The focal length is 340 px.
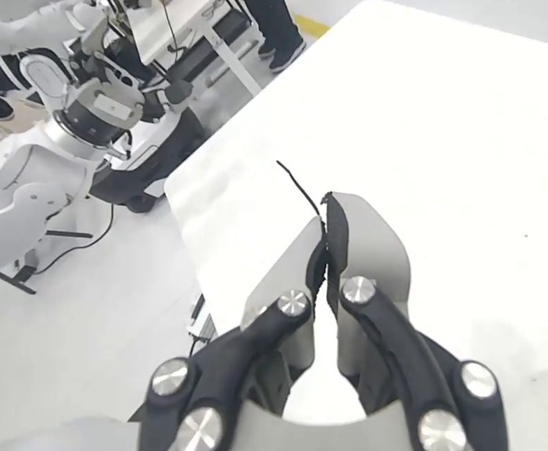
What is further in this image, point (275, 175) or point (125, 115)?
point (275, 175)

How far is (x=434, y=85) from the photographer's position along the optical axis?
414 millimetres

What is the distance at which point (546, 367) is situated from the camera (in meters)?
0.230

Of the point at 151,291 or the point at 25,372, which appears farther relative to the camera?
the point at 25,372

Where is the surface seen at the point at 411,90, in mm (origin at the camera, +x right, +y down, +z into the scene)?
(210, -205, 436)

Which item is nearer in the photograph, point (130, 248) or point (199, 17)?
point (199, 17)

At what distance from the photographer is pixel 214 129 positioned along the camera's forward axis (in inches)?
82.89

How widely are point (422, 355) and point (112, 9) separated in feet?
5.181

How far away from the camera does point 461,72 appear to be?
396mm

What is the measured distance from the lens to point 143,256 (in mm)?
1914

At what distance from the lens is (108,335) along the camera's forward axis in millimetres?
1812

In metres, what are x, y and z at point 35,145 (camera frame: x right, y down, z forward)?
(-0.300, -0.106, 0.466)

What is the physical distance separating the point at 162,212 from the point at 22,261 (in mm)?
1442

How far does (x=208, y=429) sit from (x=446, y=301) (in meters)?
0.303

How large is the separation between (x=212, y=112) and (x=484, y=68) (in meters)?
2.025

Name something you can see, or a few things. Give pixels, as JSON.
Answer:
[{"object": "zip tie", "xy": [300, 187]}]

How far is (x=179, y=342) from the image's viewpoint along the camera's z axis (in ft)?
4.841

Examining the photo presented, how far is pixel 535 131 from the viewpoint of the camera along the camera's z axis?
30.5 centimetres
